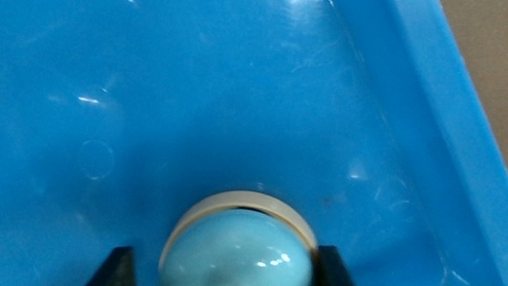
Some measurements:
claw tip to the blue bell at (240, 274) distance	3.8 cm
